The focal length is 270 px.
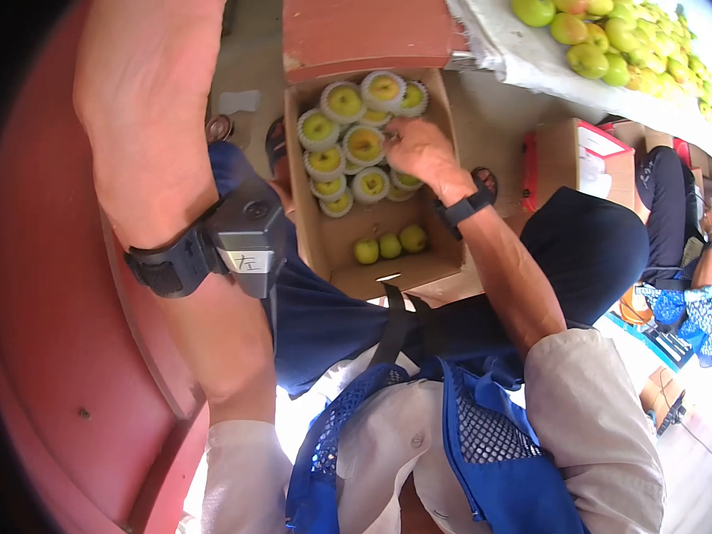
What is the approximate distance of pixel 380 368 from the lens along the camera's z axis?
0.293 meters

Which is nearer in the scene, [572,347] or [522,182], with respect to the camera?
[572,347]

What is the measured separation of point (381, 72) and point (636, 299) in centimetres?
97.1

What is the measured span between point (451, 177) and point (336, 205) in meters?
0.372

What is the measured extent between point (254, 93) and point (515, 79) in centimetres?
62.6

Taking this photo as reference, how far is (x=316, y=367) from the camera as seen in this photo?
1.066 ft

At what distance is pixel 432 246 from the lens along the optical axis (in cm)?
63.7

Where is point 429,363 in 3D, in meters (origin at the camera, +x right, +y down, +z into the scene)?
(0.089, 0.120, 0.316)

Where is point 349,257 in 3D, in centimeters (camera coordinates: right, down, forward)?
(-1.8, -2.4, 69.8)

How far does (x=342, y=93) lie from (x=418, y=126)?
0.641ft

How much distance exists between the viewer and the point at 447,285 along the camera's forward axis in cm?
75.4

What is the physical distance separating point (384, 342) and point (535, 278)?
20.7 cm

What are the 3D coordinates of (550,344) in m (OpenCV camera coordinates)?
(0.217, 0.087, 0.241)

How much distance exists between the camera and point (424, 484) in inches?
7.04

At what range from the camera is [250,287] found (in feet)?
0.511

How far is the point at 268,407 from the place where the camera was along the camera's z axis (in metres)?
0.242

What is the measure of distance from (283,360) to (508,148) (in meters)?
0.792

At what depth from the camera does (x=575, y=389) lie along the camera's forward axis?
0.572 ft

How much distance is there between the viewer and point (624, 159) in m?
0.439
